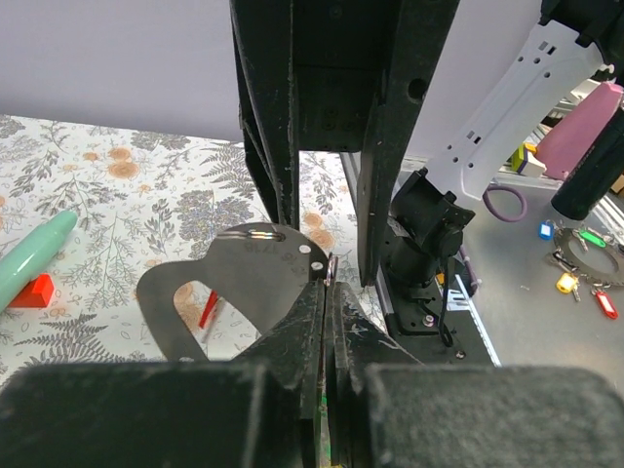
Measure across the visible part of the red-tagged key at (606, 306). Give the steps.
Real size ≈ 4.7 cm
Edge pixels: (597, 290), (614, 319)
Apparent size = sqrt((614 - 597)^2 + (319 - 290)^2) = 34 px
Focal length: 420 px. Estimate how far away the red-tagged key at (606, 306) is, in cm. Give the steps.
Distance = focal length * real size / apparent size = 420 * 4.7 / 34 = 58.1 cm
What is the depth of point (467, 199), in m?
0.465
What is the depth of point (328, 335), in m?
0.094
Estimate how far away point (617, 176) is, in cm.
73.5
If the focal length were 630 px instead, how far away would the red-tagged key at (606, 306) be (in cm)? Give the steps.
Distance = focal length * real size / apparent size = 630 * 4.7 / 34 = 87.1 cm
